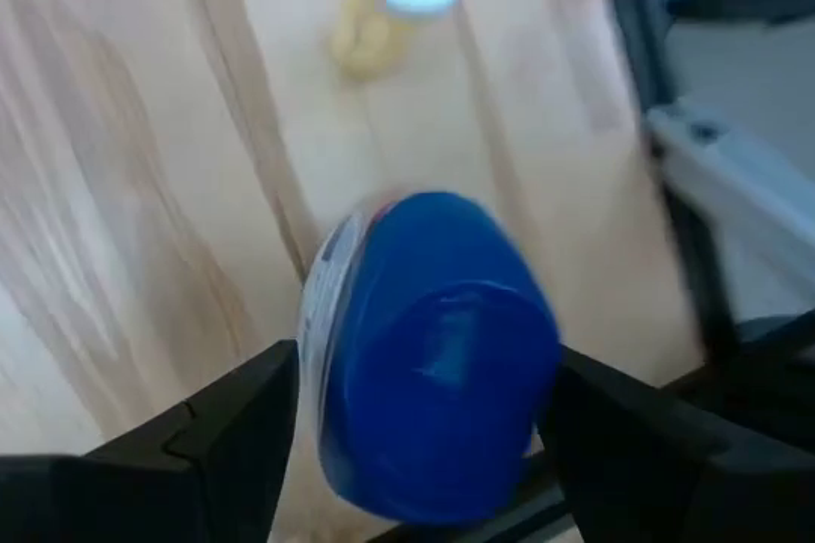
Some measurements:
[request] Should the arm shift up or down, in the image from its camera, to be aimed at the wide blue medicine bottle near (430, 355)? Return JSON.
[reply] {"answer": "up"}
[request] Depth to the wide blue medicine bottle near (430, 355), please. Answer in centimetres. No need to be exact. Return JSON.
[reply] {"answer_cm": 8}
